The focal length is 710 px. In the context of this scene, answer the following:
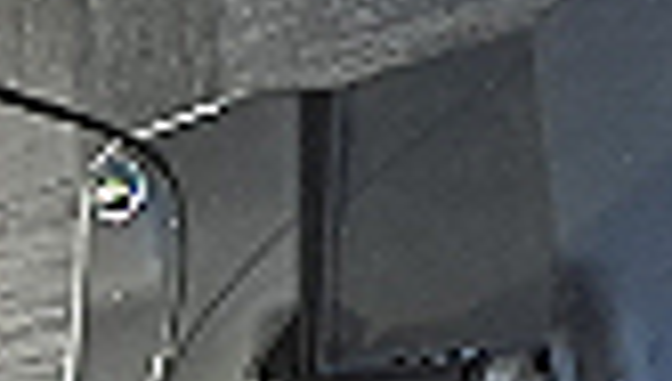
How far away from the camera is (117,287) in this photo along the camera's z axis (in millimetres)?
610

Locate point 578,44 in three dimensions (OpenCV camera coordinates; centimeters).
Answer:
(16.0, -9.6, 46.1)

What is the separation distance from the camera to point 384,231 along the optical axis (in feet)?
1.739

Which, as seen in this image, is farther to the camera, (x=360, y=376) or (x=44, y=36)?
(x=44, y=36)

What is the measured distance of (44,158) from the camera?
1085 mm

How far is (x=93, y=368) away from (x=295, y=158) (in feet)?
0.799

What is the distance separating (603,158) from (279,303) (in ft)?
0.815

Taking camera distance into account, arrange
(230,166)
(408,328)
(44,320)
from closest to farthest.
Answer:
1. (408,328)
2. (230,166)
3. (44,320)

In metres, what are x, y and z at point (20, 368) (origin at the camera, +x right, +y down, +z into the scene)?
(-0.446, 0.257, 1.050)

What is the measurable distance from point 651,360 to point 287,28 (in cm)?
61.8

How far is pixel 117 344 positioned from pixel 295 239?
182mm

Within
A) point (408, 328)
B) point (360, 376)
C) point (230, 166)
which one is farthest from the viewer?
point (230, 166)

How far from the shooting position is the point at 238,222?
565 millimetres

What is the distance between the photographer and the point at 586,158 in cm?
43.2

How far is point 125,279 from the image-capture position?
608 mm

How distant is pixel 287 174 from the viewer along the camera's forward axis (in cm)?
55.4

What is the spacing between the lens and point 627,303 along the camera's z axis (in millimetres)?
389

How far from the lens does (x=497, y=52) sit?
1.782 ft

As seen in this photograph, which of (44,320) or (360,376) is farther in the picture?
(44,320)

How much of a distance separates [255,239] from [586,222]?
25.2 centimetres

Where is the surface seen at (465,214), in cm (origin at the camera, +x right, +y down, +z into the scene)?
(9.3, 1.7, 49.8)

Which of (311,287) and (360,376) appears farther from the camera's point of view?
(311,287)

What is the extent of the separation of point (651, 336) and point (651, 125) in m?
0.129
